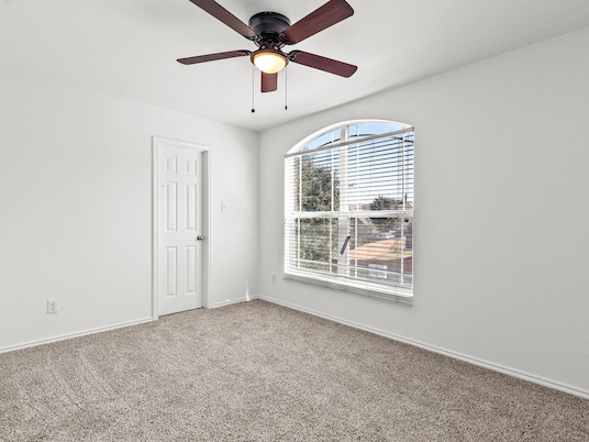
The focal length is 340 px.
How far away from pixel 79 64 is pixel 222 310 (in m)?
2.96

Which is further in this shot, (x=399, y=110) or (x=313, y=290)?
(x=313, y=290)

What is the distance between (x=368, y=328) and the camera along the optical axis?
11.6 ft

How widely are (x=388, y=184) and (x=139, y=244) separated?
2763 mm

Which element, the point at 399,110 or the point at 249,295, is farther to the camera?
the point at 249,295

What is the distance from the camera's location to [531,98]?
248cm

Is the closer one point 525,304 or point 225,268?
point 525,304

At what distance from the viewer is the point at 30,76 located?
3.04 meters

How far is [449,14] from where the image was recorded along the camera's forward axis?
2120mm

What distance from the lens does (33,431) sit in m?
1.86

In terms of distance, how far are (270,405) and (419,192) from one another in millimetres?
2172

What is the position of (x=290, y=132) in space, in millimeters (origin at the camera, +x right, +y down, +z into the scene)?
(-49, -1155, 4443)

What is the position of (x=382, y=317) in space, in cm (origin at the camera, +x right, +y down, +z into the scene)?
(89, 96, 341)

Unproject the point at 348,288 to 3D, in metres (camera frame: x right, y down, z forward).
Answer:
(0.60, 0.74, 3.73)

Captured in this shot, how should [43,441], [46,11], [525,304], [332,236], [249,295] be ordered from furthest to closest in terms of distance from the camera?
1. [249,295]
2. [332,236]
3. [525,304]
4. [46,11]
5. [43,441]

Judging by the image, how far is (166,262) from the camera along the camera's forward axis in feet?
13.4

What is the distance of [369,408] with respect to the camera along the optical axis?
2103 millimetres

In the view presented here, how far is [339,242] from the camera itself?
13.0 feet

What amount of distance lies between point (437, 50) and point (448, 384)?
245 cm

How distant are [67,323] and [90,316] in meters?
0.20

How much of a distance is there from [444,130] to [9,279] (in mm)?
4014

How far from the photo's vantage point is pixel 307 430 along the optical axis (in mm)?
1888

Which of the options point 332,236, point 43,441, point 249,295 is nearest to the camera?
point 43,441
